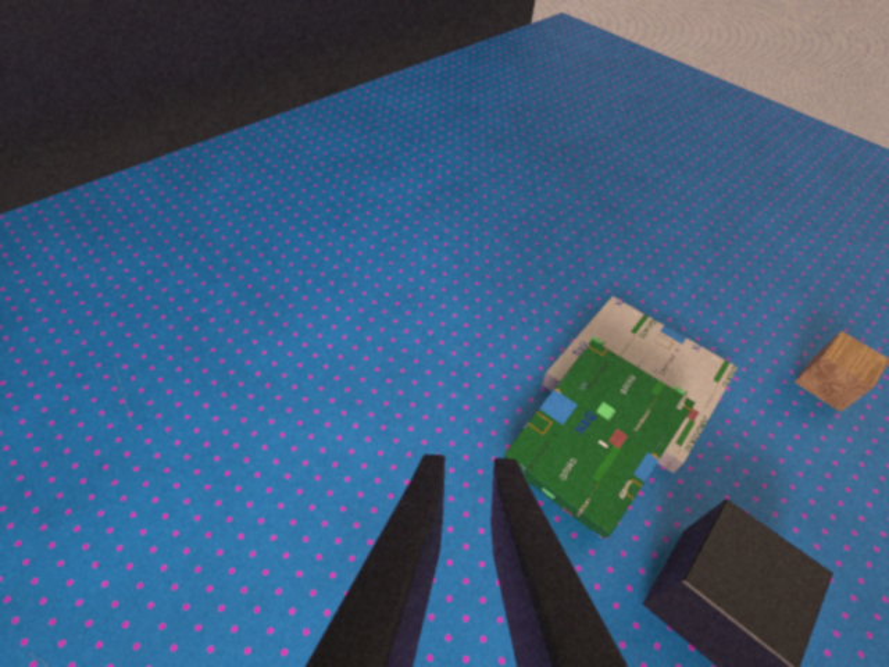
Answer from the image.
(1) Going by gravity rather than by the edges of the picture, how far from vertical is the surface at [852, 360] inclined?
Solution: ~90 degrees.
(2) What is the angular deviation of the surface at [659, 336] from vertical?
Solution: ~90 degrees.
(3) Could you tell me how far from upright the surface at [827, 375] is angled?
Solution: ~0 degrees.
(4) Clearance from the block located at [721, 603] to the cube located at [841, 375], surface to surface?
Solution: ~0.147 metres.
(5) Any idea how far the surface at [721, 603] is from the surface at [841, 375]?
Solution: ~0.198 metres.
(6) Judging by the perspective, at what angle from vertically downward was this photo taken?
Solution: ~39 degrees.
